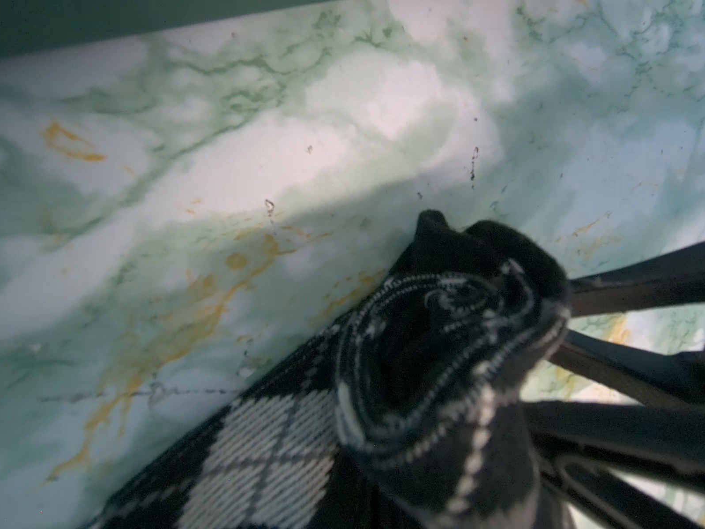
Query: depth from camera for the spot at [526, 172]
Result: 113 millimeters
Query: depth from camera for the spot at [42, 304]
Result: 78 millimeters
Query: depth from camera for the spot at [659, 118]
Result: 134 millimeters
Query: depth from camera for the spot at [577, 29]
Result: 115 millimeters
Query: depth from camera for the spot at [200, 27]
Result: 80 millimeters
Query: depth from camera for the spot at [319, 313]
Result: 96 millimeters
